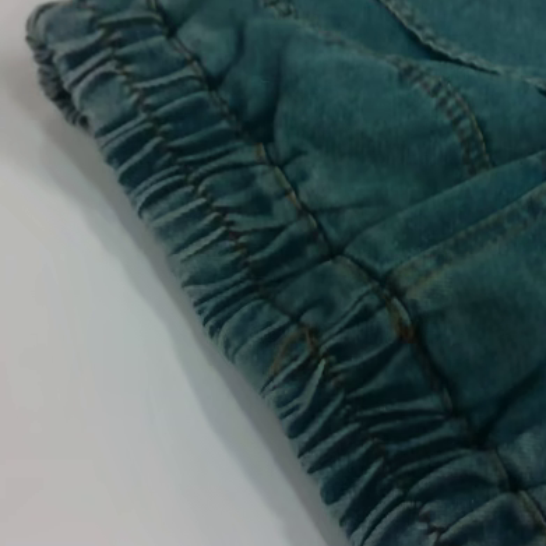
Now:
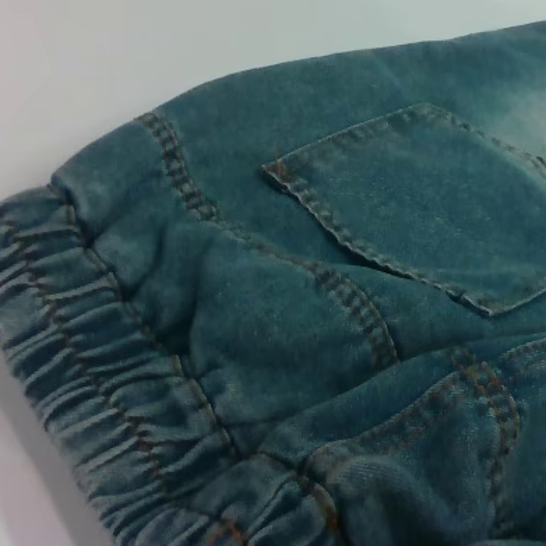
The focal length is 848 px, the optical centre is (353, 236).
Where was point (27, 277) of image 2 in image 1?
[113, 64]
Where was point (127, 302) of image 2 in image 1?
[213, 91]
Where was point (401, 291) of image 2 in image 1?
[489, 84]
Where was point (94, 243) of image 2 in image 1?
[176, 32]
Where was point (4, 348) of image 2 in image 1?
[96, 136]
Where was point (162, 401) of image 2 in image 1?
[247, 190]
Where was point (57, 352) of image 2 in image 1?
[148, 141]
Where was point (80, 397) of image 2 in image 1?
[170, 186]
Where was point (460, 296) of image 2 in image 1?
out of view
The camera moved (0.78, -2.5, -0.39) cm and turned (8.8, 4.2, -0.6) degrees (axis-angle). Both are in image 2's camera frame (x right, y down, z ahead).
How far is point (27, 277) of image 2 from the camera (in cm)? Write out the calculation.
In image 1: (113, 64)
Lens distortion: small
Without the rotation = (113, 64) rotated by (-8.8, -4.2, 0.6) degrees = (51, 191)
Parallax in y = 191 - 277 = -86 px
Pixels from centre = 191 - 236 = -45 px
Depth = (focal length * move down - pixels from centre * move ahead) / parallax = (848 * (-2.5) - (-45) * (-0.39)) / (-86) = (-2120 - 17.55) / (-86) = -2137.55 / (-86) = 24.9 cm
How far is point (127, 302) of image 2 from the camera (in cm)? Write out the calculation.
In image 1: (213, 91)
Lens distortion: small
Without the rotation = (213, 91) rotated by (-8.8, -4.2, 0.6) degrees = (152, 220)
Parallax in y = 220 - 302 = -82 px
Pixels from centre = 220 - 236 = -16 px
Depth = (focal length * move down - pixels from centre * move ahead) / parallax = (848 * (-2.5) - (-16) * (-0.39)) / (-82) = (-2120 - 6.24) / (-82) = -2126.24 / (-82) = 25.9 cm
